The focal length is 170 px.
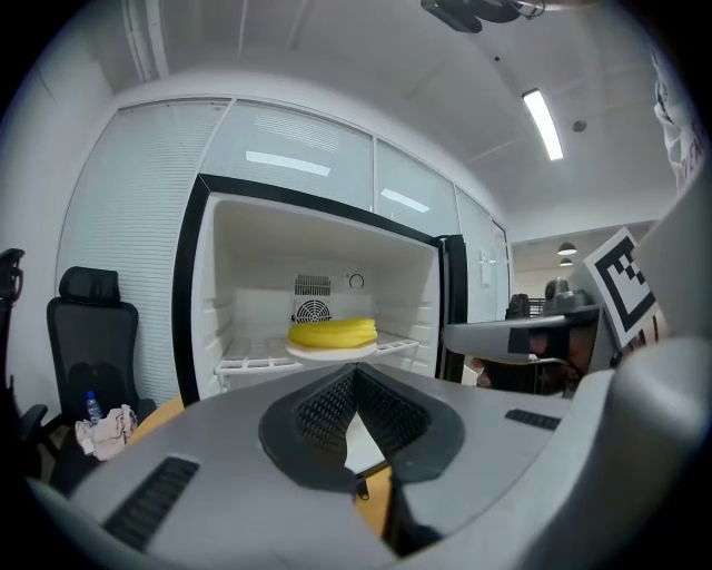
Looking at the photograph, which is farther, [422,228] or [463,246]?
[422,228]

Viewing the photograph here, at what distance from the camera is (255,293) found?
31.6cm

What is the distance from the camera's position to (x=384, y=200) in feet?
3.611

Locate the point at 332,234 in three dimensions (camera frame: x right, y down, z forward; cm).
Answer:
(-3.4, -7.0, 23.6)

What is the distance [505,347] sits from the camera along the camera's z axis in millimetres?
90

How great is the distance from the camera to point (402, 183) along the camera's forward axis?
1209 mm

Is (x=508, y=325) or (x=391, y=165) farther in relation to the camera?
(x=391, y=165)

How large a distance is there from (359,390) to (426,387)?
43 millimetres

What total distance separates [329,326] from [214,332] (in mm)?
166

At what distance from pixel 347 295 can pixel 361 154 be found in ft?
3.770

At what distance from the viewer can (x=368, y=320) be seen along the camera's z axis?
0.280 metres

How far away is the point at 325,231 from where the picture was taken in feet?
0.735

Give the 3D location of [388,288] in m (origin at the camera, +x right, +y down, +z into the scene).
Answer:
(0.082, 0.015, 0.412)

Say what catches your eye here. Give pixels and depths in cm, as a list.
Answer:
- plate [334,352]: 25.2 cm
- open fridge [200,291]: 12.4 cm

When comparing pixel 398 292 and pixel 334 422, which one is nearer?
pixel 334 422

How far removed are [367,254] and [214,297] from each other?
27.5 centimetres

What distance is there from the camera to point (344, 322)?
10.79 inches

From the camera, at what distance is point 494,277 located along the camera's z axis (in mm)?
2031
